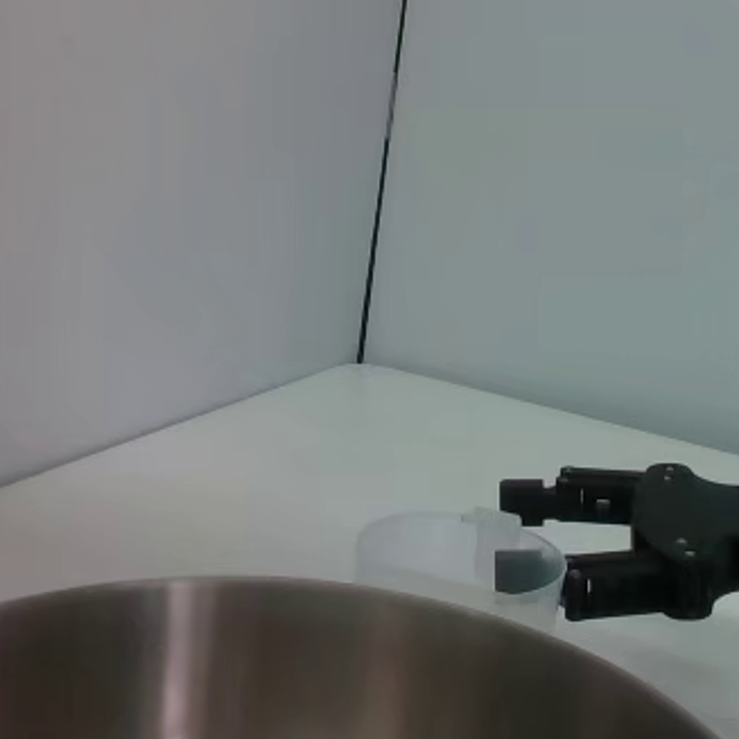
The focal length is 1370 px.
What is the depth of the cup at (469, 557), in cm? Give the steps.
Real size ~ 7.2 cm
Endpoints: (361, 531), (561, 580)
Apparent size = sqrt((561 - 361)**2 + (580 - 531)**2) = 206 px
Distance from the camera = focal length * real size / apparent size = 1370 * 7.2 / 206 = 47.9 cm
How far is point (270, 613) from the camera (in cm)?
39.2
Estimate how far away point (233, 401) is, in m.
0.838
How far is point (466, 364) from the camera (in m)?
0.968
